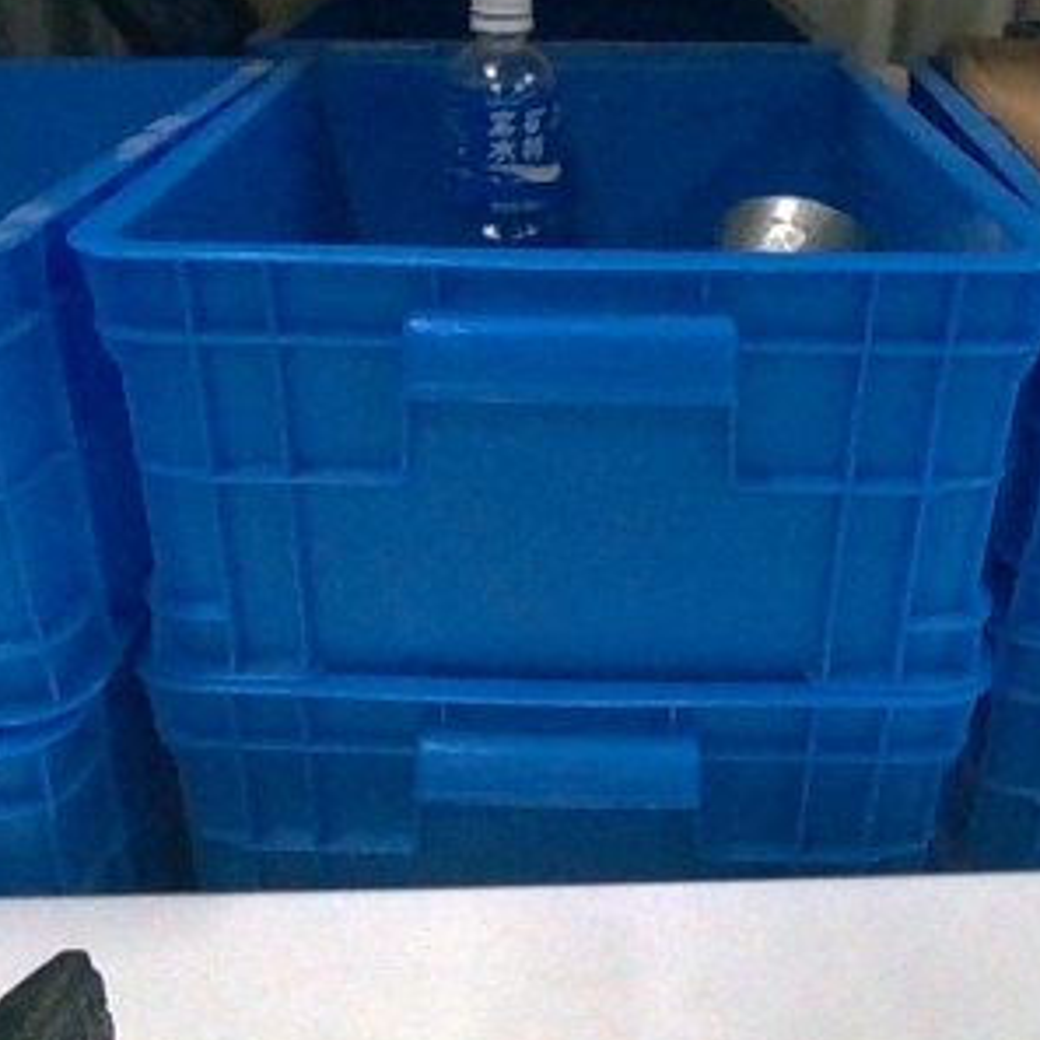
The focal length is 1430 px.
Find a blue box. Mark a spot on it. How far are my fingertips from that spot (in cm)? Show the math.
Where the fingertips would meet: pixel (700, 984), depth ≈ 10.0 cm
Blue box: pixel (632, 456), depth ≈ 46.7 cm
Forward = object depth - fingertip depth = 46.7 - 10.0 = 36.7 cm
Right of the fingertips ≈ 0.9 cm
Down from the fingertips ≈ -9.0 cm
Distance = √(forward² + right² + down²) = √(36.7² + 0.9² + (-9.0)²) = 37.8 cm
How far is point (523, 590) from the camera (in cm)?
49.6
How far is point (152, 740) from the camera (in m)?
0.56
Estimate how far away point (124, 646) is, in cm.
51.0
